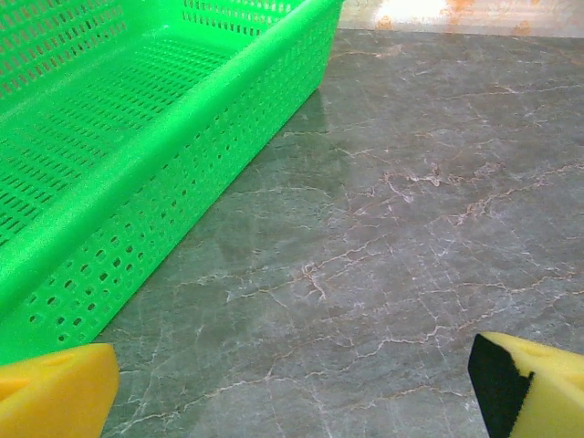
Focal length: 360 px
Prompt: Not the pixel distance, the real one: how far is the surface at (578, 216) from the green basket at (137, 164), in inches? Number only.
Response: 9.6

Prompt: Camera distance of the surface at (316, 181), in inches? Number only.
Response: 9.3

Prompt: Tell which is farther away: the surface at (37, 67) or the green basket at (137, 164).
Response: surface at (37, 67)

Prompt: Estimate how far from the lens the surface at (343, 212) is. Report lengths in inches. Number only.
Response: 8.7

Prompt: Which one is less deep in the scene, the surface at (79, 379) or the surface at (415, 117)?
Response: surface at (79, 379)

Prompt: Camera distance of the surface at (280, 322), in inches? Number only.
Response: 7.0

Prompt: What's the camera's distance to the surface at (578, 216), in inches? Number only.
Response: 8.4

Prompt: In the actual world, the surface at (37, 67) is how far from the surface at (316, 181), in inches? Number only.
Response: 9.4

